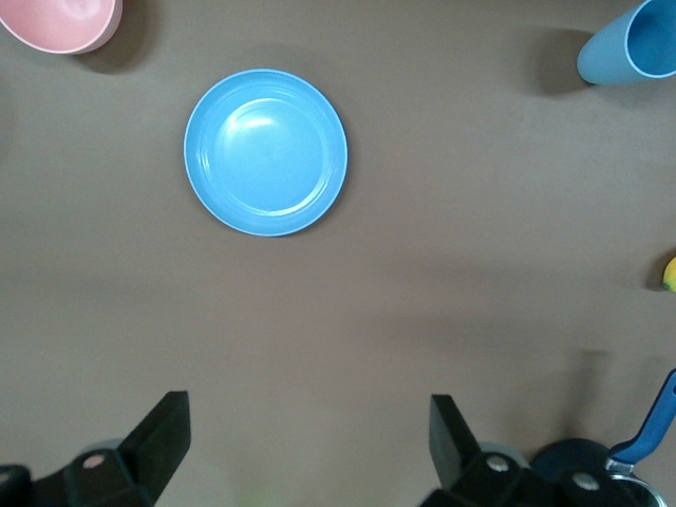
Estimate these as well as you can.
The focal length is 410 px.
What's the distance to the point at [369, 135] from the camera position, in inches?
20.3 in or so.

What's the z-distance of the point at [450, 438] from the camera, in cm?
12.0 cm, roughly.

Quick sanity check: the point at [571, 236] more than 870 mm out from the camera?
No.

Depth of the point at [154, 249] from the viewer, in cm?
It's about 54.5 cm away.

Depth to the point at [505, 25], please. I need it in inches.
About 19.3 in from the camera.

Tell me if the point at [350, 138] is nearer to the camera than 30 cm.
No.

